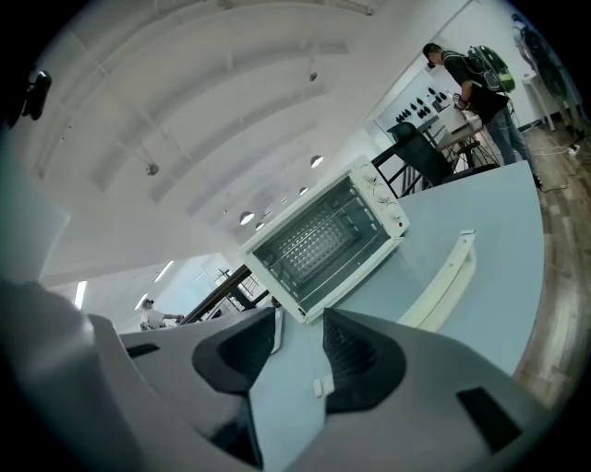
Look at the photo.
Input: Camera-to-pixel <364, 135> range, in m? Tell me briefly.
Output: Pixel <364, 135> is at a depth of 3.78 m.
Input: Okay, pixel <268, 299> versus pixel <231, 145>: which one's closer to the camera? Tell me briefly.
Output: Depth-wise, of pixel <268, 299> and pixel <231, 145>, the nearer is pixel <268, 299>.
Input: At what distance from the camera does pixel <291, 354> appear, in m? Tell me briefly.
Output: The z-distance from the camera to pixel <291, 354> is 0.28 m.
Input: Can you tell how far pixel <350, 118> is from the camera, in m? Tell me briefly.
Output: Seen from the camera, pixel <350, 118> lies at a depth of 3.28 m.
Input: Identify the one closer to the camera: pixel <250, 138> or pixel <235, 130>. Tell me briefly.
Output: The nearer to the camera, of pixel <250, 138> and pixel <235, 130>, is pixel <235, 130>.
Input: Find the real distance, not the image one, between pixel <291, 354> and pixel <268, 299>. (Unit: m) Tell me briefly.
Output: Straight-line distance, pixel <291, 354> to pixel <268, 299>: 0.63 m.
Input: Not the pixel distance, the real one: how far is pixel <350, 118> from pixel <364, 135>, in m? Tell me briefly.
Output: The distance from pixel <350, 118> to pixel <364, 135> is 0.82 m.
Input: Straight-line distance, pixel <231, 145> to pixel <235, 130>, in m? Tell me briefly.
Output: The distance of pixel <231, 145> from pixel <235, 130> is about 0.40 m.
